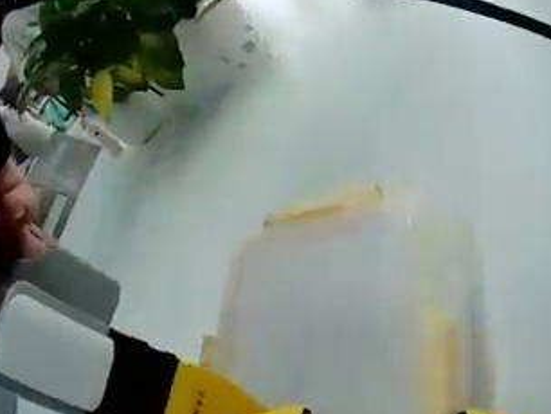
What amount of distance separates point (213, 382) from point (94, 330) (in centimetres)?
3.8

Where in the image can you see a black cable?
(535, 26)

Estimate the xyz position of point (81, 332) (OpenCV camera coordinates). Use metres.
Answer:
(-0.048, 0.027, 0.080)

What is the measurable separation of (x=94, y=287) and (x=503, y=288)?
0.576ft

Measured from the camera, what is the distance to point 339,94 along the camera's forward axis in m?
0.350

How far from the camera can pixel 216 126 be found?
1.649 feet

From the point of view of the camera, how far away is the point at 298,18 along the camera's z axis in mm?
558

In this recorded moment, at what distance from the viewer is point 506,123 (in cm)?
20.8

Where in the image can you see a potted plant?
(112, 35)

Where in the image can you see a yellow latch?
(323,207)

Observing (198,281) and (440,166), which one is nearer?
(440,166)

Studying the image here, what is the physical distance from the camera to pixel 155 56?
0.455m

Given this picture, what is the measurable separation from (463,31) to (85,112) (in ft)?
2.184

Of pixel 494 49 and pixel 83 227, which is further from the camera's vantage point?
pixel 83 227

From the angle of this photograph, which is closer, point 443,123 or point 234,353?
point 234,353

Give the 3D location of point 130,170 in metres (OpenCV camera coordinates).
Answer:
(-0.287, -0.073, 0.707)

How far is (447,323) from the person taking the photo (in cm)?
11.0

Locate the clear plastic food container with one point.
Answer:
(346, 402)

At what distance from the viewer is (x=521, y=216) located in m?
0.172

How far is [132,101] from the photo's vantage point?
2.149ft

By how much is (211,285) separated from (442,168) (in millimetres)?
212
